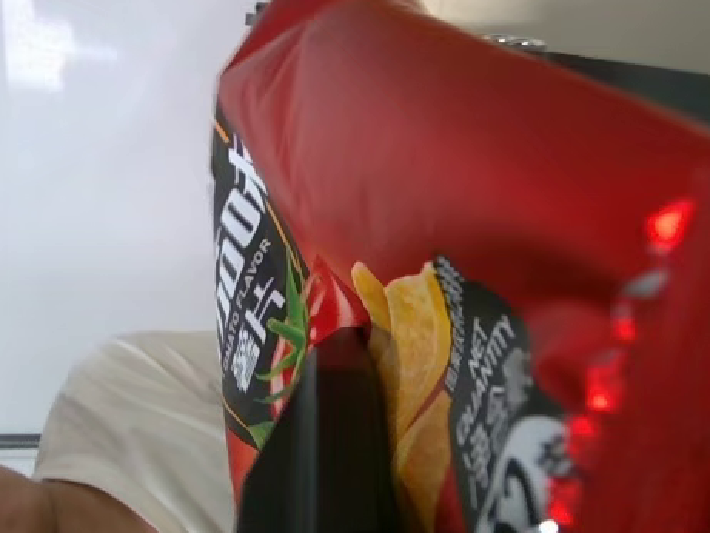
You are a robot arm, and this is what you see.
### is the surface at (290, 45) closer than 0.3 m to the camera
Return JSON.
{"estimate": true}

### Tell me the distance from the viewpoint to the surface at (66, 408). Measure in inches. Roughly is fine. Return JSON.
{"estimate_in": 24}

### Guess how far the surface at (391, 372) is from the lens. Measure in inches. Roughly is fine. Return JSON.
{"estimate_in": 3}

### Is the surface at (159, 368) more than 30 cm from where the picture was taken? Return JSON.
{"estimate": true}

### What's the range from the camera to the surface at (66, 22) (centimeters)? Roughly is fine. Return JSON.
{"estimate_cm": 75}

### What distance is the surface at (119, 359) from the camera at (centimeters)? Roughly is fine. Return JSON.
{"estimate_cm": 66}

